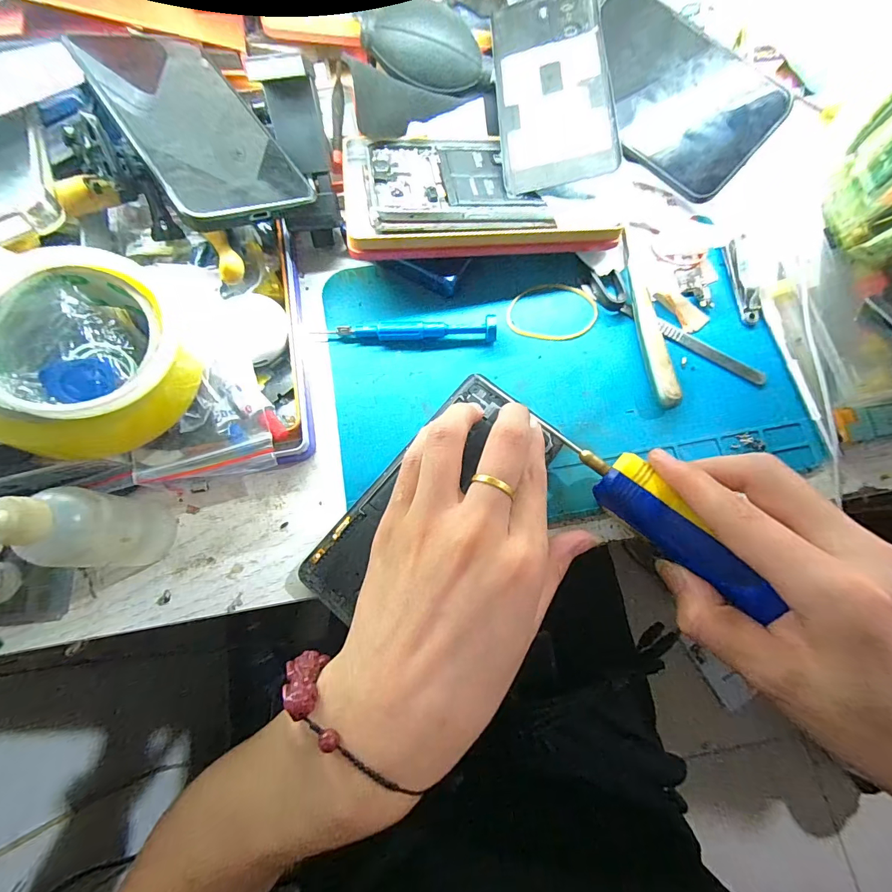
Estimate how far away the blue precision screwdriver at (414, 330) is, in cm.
26.4
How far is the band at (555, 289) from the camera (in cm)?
27.7
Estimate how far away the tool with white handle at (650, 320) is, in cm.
26.8
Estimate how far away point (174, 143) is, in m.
0.234
